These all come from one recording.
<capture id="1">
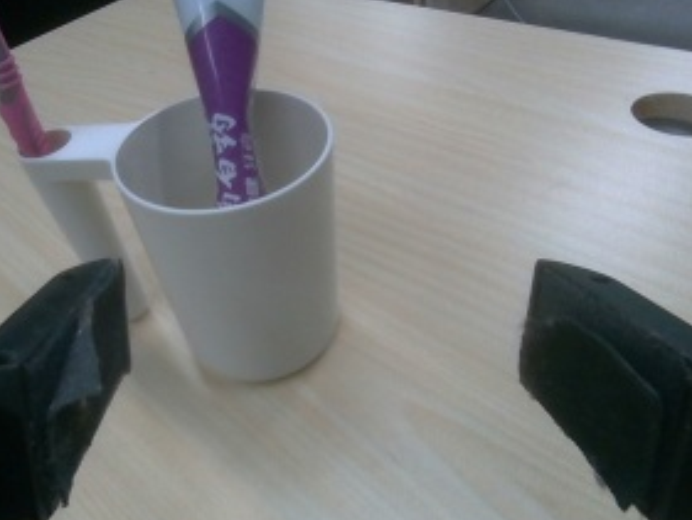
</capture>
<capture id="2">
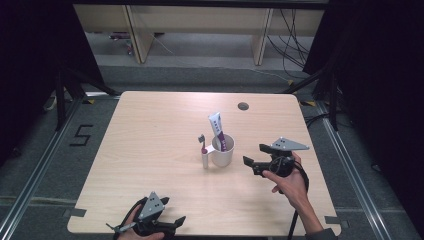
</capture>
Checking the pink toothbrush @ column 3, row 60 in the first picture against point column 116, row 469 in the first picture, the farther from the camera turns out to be point column 116, row 469 in the first picture.
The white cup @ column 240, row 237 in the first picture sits six inches from the camera.
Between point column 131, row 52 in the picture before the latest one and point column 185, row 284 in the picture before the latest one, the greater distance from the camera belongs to point column 131, row 52 in the picture before the latest one.
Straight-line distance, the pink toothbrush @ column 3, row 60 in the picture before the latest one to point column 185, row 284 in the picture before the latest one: four inches.
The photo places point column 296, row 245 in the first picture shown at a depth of seven inches.
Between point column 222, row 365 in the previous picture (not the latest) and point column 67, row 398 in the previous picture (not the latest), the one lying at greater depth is point column 222, row 365 in the previous picture (not the latest).
